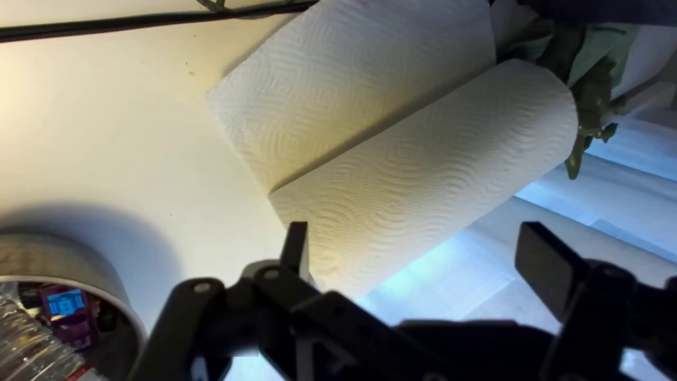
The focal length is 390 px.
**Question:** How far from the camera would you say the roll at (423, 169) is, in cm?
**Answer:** approximately 32.7cm

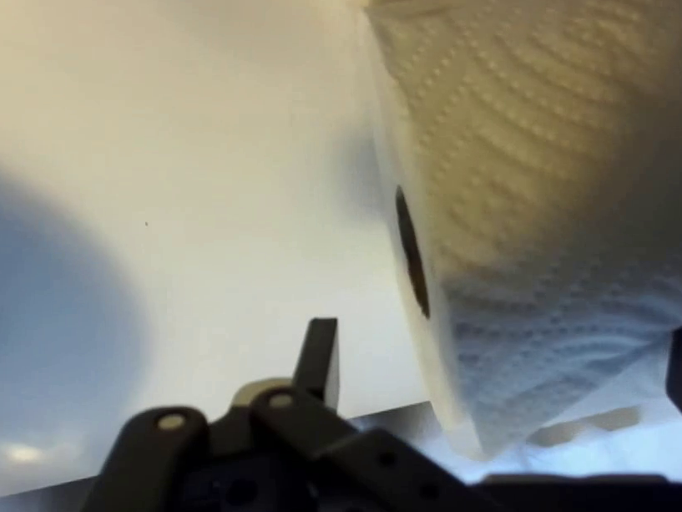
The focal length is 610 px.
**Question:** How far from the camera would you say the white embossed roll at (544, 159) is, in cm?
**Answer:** approximately 13.1cm

